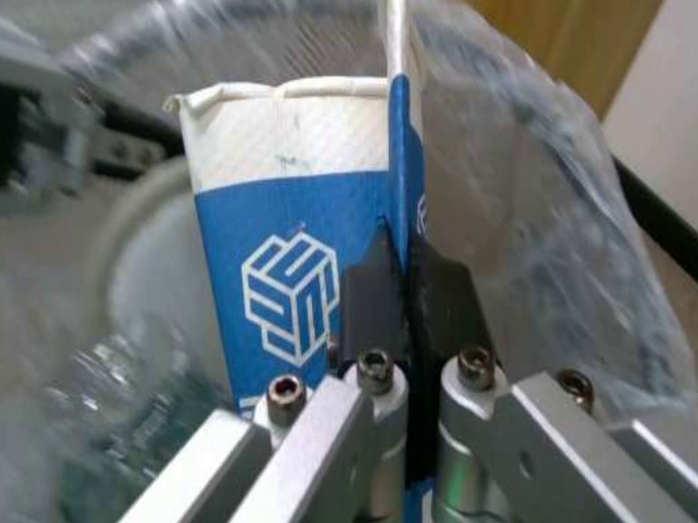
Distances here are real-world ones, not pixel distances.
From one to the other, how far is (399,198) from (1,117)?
11.0 centimetres

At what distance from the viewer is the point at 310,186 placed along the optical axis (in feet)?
0.426

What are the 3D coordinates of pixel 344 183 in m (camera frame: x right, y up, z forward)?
(-0.001, 0.017, 0.131)

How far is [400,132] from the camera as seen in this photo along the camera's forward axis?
126 millimetres

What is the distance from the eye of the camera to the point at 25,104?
0.123 meters

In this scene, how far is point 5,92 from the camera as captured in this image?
4.67 inches

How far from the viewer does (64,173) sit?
0.442 ft

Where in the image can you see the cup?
[284,246]

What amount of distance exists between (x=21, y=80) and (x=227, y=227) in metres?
0.063

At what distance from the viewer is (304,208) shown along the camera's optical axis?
0.129 m

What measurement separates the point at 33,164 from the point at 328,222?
8.8 cm

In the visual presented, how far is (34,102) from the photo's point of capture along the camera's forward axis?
12.4 centimetres

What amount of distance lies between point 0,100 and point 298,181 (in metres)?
0.081

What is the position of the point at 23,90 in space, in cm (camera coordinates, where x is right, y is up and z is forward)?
(-9.0, 3.5, 12.1)

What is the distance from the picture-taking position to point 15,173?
0.126m
